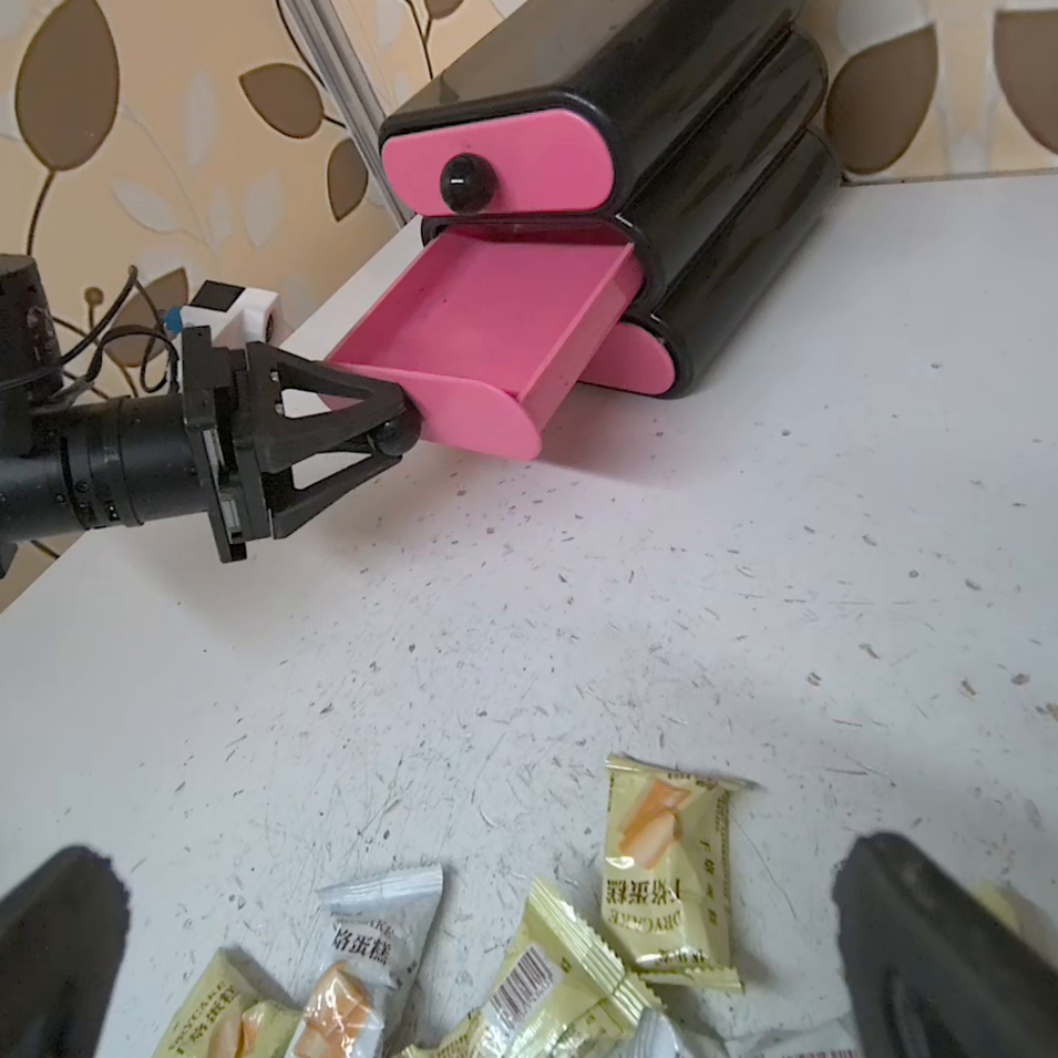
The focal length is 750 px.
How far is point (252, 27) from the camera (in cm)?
76.6
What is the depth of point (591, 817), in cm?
30.2
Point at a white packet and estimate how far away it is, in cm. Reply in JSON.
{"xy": [377, 912], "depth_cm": 31.4}
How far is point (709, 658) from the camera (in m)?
0.33
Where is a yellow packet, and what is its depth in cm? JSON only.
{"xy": [665, 838], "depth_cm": 26.5}
